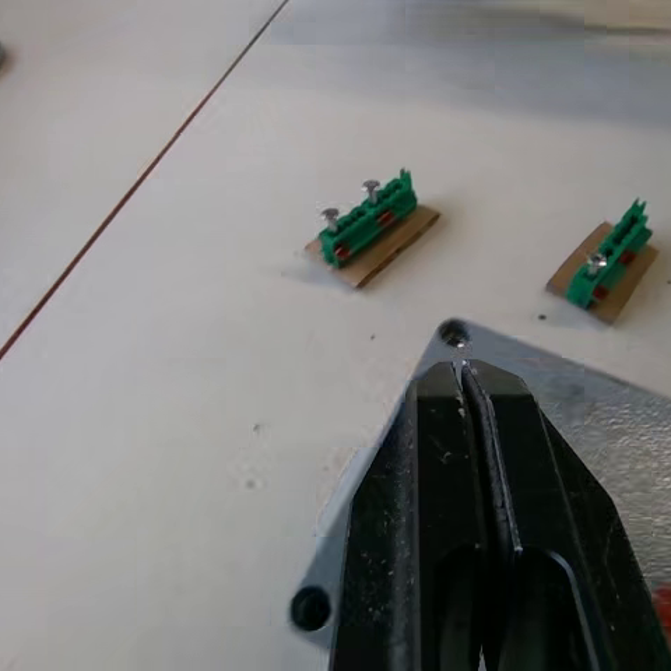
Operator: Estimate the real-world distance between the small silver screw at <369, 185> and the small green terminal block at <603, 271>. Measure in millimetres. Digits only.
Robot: 91
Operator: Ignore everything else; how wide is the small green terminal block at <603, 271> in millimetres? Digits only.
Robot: 13
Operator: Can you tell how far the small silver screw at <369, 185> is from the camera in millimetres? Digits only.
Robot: 207
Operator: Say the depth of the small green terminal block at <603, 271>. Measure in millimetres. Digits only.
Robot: 195
